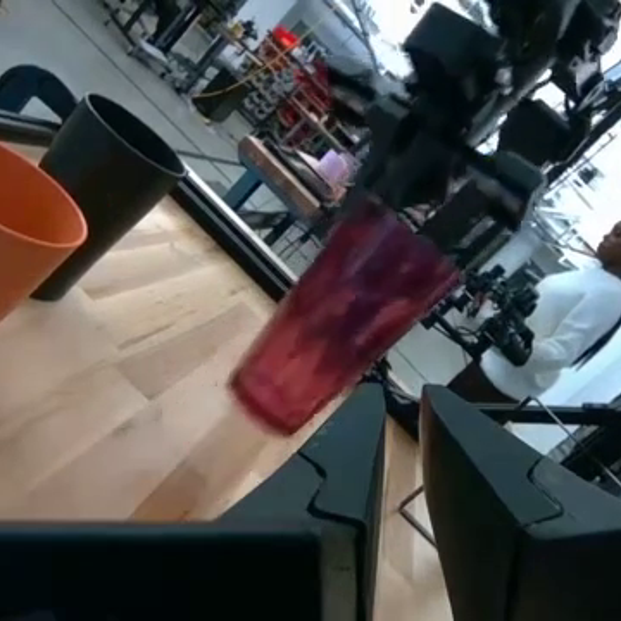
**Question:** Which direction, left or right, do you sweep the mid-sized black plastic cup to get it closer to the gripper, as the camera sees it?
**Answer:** right

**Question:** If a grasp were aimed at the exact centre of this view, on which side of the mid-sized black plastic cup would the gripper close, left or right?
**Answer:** right

